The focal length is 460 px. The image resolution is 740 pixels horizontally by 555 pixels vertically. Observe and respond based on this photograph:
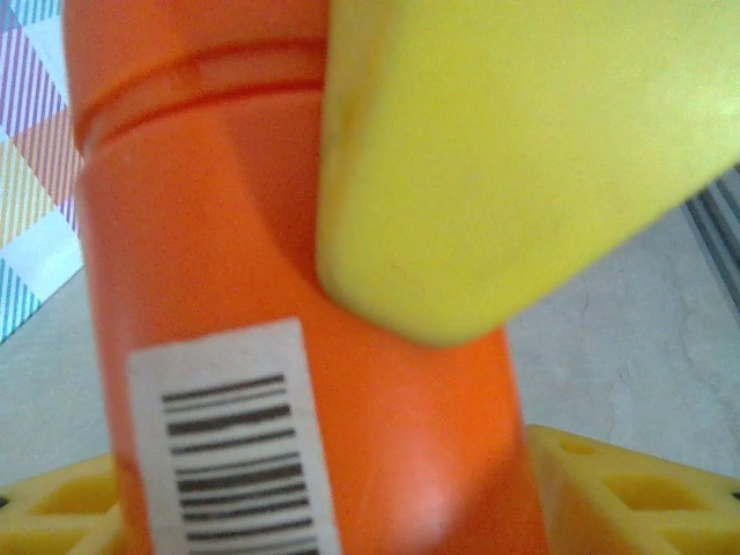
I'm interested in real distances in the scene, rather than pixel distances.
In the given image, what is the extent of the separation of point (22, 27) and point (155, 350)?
0.645 m

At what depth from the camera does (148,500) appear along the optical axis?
51 millimetres

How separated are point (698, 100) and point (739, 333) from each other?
1.466 feet

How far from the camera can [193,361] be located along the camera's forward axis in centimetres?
4.7

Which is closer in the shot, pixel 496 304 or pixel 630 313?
pixel 496 304

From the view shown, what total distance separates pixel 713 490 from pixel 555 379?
321 millimetres

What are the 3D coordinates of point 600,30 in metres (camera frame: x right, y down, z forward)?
(0.016, -0.017, 0.030)

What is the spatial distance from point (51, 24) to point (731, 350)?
77.7cm

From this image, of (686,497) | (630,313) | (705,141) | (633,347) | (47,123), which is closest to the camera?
(705,141)

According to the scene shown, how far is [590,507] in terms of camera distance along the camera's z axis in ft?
0.202

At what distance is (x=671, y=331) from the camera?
0.382m

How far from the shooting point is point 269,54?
4.7 cm

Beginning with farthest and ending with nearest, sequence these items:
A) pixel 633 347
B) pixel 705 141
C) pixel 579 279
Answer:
pixel 579 279, pixel 633 347, pixel 705 141

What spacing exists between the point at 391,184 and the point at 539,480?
63mm

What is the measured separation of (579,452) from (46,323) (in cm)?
57.8

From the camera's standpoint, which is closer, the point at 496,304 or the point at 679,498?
the point at 496,304

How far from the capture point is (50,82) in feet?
1.750

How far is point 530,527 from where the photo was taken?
2.42 inches

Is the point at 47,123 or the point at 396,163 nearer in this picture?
the point at 396,163

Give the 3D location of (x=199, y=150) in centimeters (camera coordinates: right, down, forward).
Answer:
(-1.7, -1.3, 4.8)

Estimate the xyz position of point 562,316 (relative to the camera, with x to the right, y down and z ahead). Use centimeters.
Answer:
(18.0, 3.4, 41.0)

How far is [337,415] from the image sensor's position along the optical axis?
0.048 metres

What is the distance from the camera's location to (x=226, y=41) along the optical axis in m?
0.048
